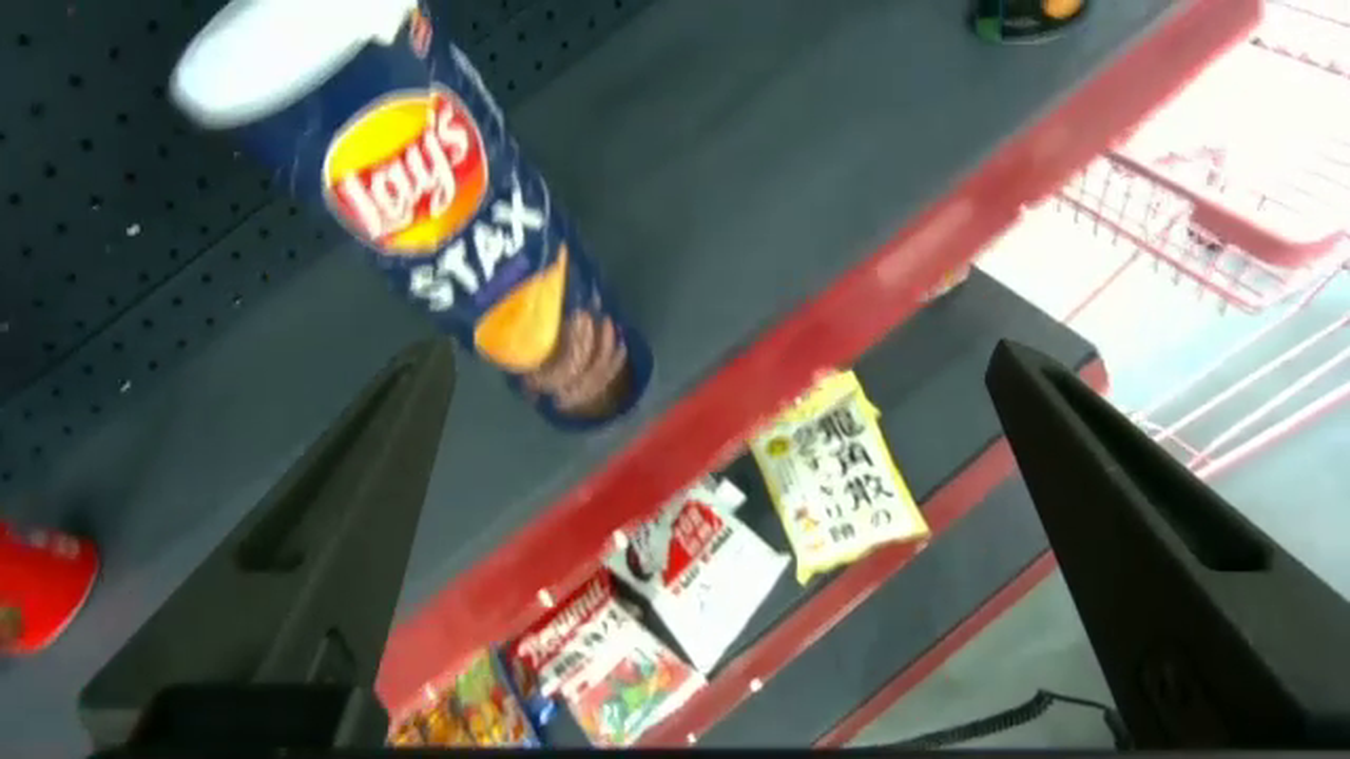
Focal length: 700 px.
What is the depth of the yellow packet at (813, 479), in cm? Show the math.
Actual span ≈ 12.7 cm
Opposite edges: (771, 496), (889, 450)
Span in the image = sqrt((889 - 771)^2 + (496 - 450)^2) = 127 px
Distance = focal length * actual span / span in the image = 700 * 12.7 / 127 = 70.0 cm
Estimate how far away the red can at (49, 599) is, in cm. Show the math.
Actual span ≈ 6.6 cm
Opposite edges: (49, 530), (49, 644)
Span in the image = 644 - 530 = 114 px
Distance = focal length * actual span / span in the image = 700 * 6.6 / 114 = 40.5 cm
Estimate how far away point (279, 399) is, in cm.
44.5
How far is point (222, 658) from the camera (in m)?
0.068
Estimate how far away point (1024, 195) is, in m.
0.354
